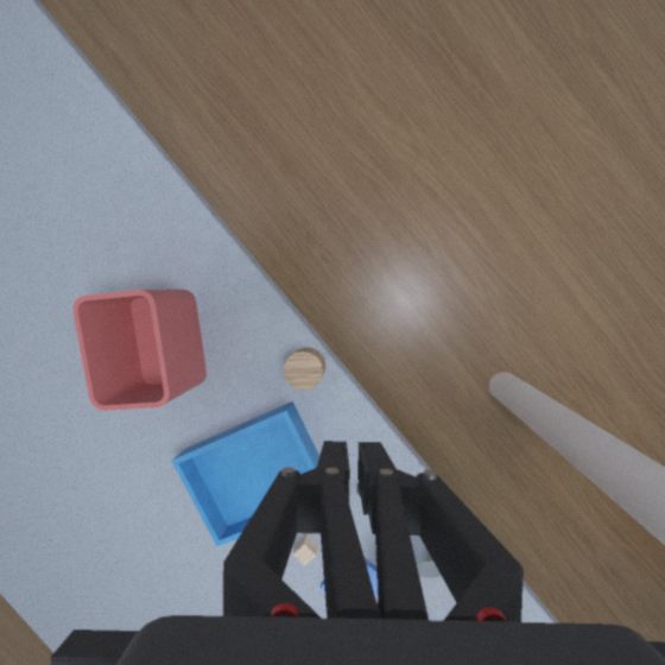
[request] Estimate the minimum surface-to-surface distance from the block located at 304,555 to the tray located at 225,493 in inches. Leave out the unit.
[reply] 1.7
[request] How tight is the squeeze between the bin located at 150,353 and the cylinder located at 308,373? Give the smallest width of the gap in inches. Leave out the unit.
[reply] 4.3
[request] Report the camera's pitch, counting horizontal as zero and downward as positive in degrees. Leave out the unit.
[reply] 80
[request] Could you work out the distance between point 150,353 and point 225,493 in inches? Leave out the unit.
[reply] 8.2
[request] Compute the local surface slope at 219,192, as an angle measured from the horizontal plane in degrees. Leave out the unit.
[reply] 0
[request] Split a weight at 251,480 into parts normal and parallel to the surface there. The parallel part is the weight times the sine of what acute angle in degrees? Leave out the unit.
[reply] 0
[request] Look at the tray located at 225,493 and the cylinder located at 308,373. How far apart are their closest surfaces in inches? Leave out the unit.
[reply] 1.1
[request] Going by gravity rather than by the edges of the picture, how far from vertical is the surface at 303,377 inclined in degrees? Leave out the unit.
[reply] 90
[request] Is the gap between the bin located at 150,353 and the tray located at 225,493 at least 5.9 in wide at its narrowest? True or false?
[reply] False
